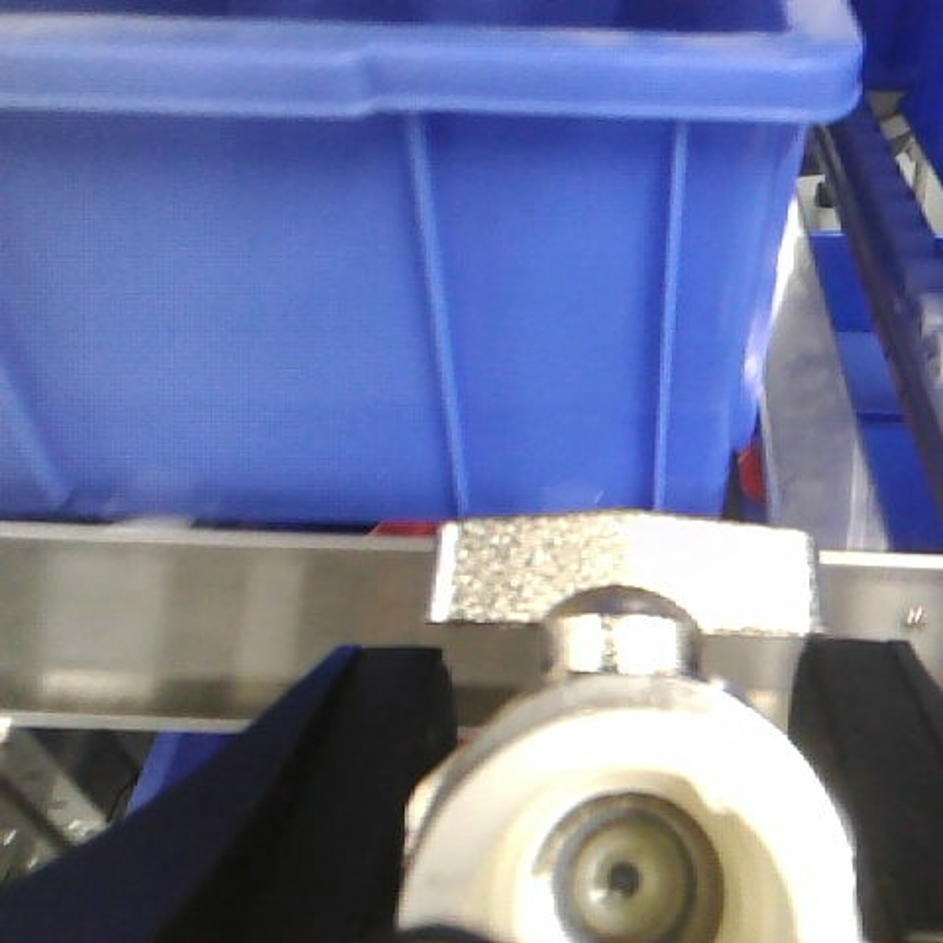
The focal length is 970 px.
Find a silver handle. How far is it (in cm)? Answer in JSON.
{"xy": [623, 574], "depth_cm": 10.0}
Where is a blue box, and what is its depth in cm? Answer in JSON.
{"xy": [393, 256], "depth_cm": 27.6}
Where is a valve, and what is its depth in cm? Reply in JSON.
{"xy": [629, 818], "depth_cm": 9.4}
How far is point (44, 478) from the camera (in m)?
0.331
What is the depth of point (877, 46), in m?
0.641
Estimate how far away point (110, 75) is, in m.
0.231
